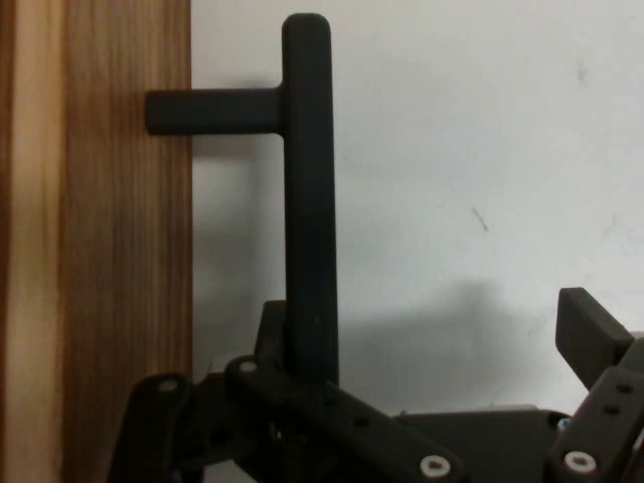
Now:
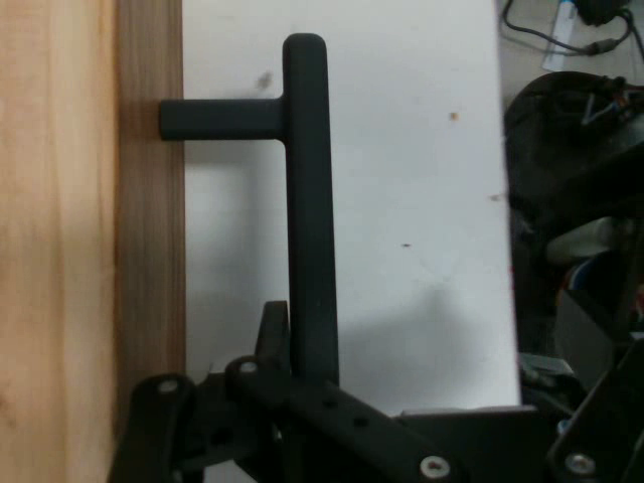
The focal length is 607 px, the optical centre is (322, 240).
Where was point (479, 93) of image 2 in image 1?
out of view
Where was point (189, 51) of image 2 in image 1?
out of view
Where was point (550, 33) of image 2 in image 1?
out of view
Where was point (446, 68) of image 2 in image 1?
out of view
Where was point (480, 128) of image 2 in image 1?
out of view
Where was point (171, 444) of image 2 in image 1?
on the gripper
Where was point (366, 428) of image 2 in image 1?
on the gripper
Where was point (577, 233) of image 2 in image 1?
out of view
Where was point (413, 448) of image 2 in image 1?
on the gripper
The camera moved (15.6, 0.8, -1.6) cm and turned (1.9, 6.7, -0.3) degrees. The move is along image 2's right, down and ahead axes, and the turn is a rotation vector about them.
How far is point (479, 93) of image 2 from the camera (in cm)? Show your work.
Match in image 1: out of view, so can't triangulate
Estimated depth ≈ 26.7 cm
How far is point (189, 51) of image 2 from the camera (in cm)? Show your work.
Match in image 1: out of view, so can't triangulate
Estimated depth ≈ 25.9 cm
